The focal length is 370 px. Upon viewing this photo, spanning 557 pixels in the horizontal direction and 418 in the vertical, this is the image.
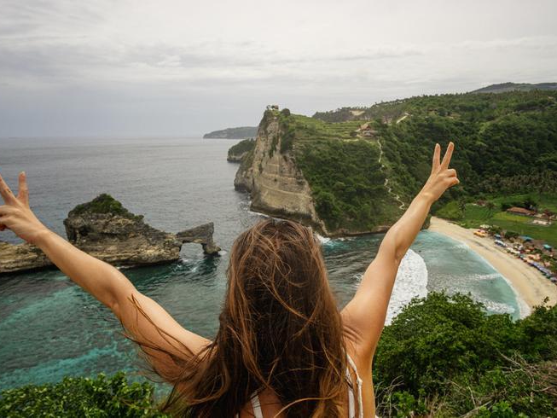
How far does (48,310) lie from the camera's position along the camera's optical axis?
83.1 ft

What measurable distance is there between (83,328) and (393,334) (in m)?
18.8

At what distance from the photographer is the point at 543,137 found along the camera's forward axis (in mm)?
68511

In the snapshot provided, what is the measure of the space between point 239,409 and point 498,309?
1172 inches

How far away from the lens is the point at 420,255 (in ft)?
117

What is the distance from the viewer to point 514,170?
207ft

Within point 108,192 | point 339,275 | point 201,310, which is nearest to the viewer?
point 201,310

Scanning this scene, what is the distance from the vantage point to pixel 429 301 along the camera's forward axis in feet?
60.7

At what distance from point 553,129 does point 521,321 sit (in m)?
72.4

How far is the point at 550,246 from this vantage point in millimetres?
36014

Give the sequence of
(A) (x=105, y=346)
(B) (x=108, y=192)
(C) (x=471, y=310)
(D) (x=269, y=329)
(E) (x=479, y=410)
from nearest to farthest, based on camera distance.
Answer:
(D) (x=269, y=329)
(E) (x=479, y=410)
(C) (x=471, y=310)
(A) (x=105, y=346)
(B) (x=108, y=192)

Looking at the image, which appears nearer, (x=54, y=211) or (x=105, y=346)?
(x=105, y=346)

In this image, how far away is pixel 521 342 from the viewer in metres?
13.4

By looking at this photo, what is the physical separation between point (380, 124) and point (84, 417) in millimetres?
59632

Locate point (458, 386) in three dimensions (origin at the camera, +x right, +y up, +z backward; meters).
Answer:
(4.63, -4.57, -9.28)

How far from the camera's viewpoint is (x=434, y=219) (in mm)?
48877

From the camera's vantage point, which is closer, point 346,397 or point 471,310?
point 346,397

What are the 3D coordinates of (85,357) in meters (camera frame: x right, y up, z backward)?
(-10.56, -8.12, -20.34)

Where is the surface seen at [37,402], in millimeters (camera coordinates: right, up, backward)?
(-5654, -4546, -8760)

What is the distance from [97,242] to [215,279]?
446 inches

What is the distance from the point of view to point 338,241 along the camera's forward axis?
4036cm

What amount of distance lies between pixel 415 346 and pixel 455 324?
3.80 m

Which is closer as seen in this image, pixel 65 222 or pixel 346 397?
pixel 346 397
